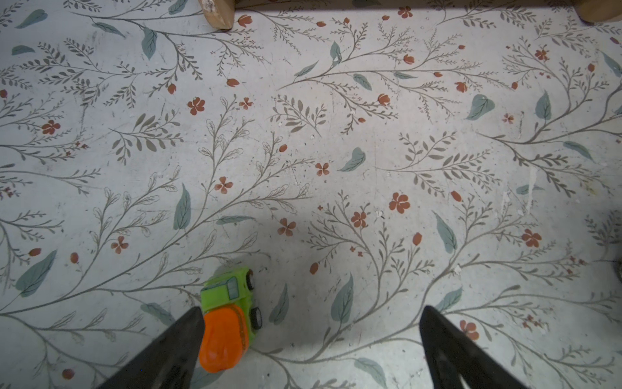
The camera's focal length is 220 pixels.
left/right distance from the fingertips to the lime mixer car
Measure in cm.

left 4.5 centimeters

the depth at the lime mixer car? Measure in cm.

roughly 12.6 centimeters

